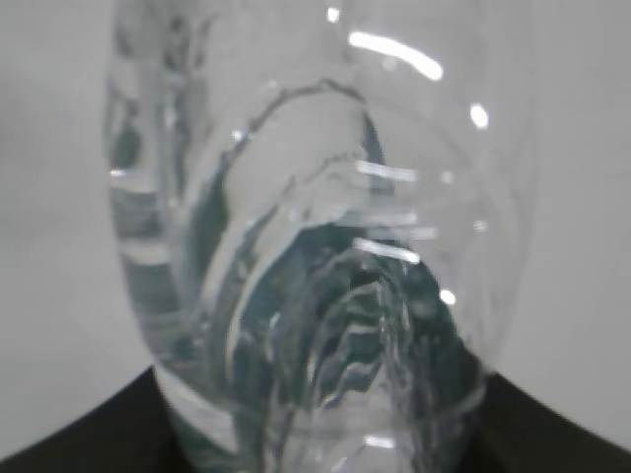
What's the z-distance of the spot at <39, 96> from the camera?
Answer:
Around 23.8 cm
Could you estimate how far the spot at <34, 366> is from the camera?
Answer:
Around 23.0 cm
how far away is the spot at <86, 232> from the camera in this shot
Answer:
Around 25.9 cm
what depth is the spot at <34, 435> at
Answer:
Around 22.8 cm
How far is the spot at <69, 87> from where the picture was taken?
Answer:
Around 25.4 cm
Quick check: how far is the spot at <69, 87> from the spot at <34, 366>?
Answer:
Around 14.0 cm
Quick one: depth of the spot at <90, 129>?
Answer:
Around 26.4 cm
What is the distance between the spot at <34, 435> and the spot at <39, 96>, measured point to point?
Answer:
Around 16.1 cm
